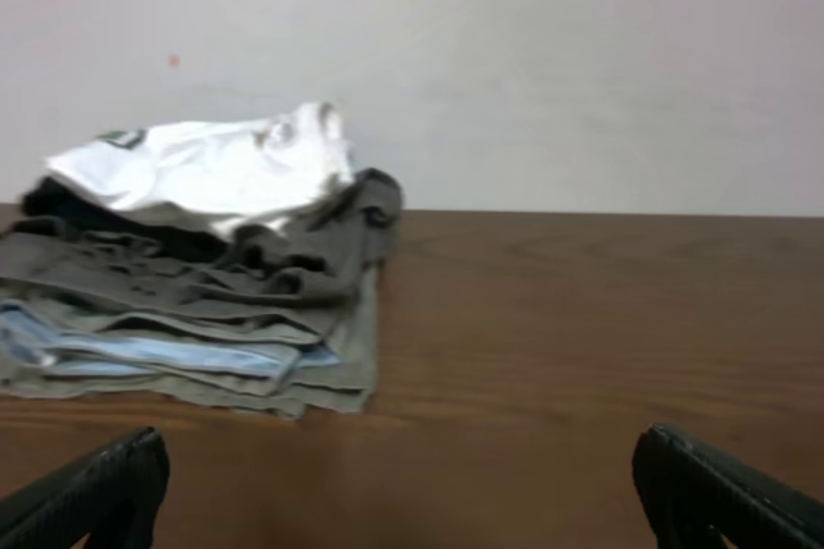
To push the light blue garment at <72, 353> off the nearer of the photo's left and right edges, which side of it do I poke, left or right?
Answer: right
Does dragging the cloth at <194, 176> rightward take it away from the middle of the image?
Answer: no
